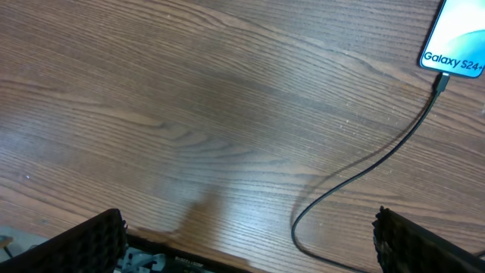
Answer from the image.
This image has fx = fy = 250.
How far should the fingers shift up or down, in the wrist frame, to be in line with the phone at (453,52) (inches)? 1.3 in up
How far apart sideways are the gripper tips and the phone at (453,52), and in what direction (inches)? 10.0 in right
Still short of the phone at (453,52) after the jaws advance 5 in straight ahead? yep
